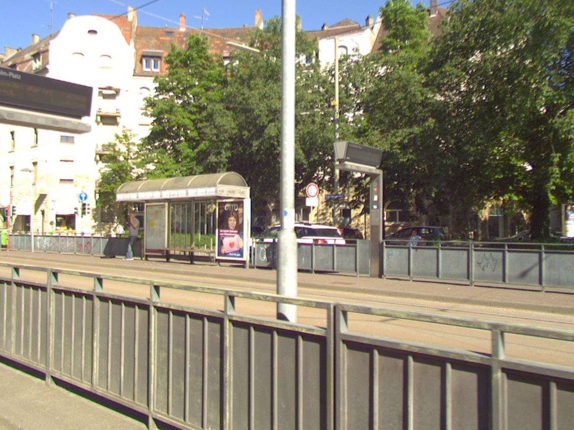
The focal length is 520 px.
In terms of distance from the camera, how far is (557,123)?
16534 mm

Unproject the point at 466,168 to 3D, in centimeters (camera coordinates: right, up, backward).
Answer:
(787, 198, -2351)

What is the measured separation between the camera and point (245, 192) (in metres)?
15.8

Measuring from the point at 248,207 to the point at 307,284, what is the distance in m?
4.42

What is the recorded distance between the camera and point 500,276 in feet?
37.5

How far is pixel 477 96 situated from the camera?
76.8 feet

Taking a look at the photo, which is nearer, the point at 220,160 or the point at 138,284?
the point at 138,284

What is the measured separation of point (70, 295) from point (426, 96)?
585 inches

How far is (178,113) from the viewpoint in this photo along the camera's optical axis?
31928 millimetres

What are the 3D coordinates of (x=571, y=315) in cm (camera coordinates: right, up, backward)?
(462, -160, -884)

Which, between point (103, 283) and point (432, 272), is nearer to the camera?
point (432, 272)

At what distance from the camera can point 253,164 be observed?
3174 centimetres

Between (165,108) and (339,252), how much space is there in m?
20.7

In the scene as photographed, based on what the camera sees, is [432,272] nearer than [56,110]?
No

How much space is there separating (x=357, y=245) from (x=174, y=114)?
18.1 metres

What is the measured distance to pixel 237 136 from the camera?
27.8 m

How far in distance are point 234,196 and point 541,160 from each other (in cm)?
1490

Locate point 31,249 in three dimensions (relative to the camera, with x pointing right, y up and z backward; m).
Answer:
(-12.55, -1.63, -24.81)

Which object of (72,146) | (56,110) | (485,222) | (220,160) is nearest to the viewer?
(56,110)

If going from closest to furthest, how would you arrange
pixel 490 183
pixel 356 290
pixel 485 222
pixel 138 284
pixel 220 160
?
1. pixel 356 290
2. pixel 138 284
3. pixel 490 183
4. pixel 220 160
5. pixel 485 222

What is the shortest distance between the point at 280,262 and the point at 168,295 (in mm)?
4609

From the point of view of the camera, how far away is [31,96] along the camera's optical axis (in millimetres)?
6271

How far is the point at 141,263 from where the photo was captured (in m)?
19.2
